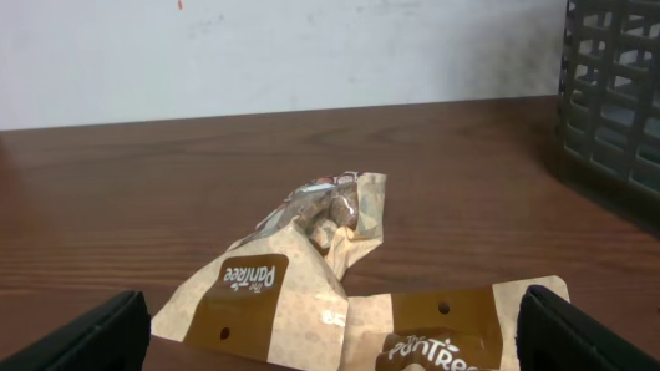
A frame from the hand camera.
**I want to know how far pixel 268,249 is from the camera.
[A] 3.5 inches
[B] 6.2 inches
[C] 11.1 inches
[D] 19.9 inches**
[C]

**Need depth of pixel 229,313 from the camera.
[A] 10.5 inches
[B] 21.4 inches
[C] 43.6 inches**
[A]

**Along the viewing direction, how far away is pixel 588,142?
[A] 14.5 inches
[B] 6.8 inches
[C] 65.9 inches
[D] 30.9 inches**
[A]

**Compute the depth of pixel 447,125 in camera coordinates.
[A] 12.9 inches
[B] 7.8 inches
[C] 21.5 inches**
[C]

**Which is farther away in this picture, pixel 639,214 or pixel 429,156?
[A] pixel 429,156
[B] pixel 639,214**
[A]

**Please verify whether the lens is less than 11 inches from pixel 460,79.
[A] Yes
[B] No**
[B]

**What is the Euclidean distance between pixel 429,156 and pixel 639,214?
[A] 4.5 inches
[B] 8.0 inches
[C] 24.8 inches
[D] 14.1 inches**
[B]

